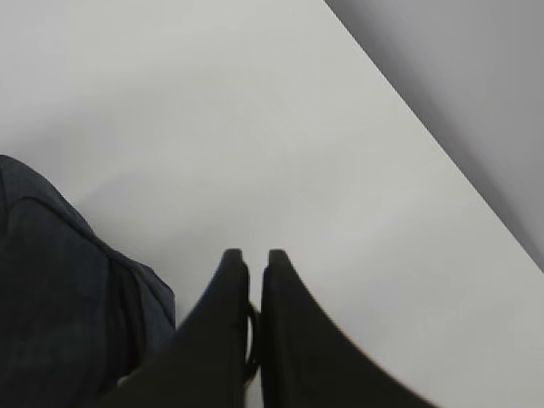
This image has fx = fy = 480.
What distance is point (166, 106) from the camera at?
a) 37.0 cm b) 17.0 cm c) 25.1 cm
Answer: a
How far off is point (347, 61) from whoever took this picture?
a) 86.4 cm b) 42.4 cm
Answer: b
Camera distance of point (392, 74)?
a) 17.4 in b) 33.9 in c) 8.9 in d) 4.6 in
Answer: a
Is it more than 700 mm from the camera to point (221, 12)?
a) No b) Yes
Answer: a
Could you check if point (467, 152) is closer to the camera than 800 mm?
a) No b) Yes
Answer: b
